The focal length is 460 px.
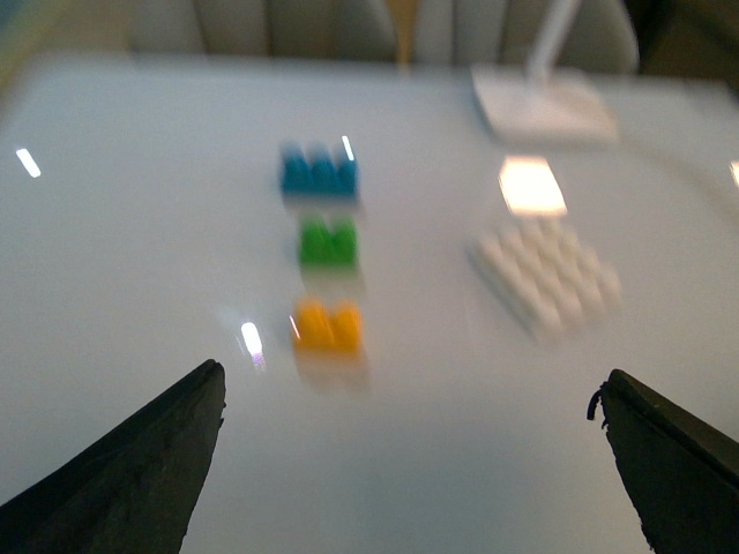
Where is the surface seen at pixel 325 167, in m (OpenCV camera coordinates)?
(-0.044, -0.116, 0.464)

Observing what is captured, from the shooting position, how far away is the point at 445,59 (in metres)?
0.76

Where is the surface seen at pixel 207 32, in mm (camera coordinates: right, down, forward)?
(-262, -407, 742)

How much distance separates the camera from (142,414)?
8.0cm

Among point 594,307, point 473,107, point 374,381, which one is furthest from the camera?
point 473,107

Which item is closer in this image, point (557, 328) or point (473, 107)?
point (557, 328)

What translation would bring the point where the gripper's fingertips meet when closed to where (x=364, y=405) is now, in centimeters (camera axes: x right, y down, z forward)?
(-1.2, 7.9, 27.7)

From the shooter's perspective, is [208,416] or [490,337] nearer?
[208,416]

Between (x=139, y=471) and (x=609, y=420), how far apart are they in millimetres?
91

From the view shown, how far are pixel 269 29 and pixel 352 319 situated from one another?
58.9 cm

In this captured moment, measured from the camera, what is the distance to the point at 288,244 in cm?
46.4

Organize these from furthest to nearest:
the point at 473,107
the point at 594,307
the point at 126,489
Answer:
the point at 473,107
the point at 594,307
the point at 126,489

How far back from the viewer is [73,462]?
0.07 metres

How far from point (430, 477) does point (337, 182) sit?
291 millimetres

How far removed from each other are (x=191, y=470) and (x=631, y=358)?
447 mm

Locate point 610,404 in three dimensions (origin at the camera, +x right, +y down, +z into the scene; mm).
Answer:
(51, 26, 97)

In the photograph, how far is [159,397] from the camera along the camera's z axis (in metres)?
0.09

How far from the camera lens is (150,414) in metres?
0.08

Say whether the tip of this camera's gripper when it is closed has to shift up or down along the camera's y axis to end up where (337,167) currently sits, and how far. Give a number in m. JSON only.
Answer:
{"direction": "up", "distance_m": 0.142}

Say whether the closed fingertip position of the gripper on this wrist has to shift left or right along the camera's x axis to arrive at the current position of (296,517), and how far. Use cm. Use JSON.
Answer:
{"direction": "left", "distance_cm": 6.1}

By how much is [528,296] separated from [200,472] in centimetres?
41.7

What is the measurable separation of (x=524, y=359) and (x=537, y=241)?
0.467 ft

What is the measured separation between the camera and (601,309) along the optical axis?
45.6 centimetres

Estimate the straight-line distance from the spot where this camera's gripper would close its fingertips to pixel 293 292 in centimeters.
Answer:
34.1

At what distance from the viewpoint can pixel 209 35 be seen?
0.74 m

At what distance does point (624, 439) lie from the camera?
91mm

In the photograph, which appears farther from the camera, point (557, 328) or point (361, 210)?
point (361, 210)
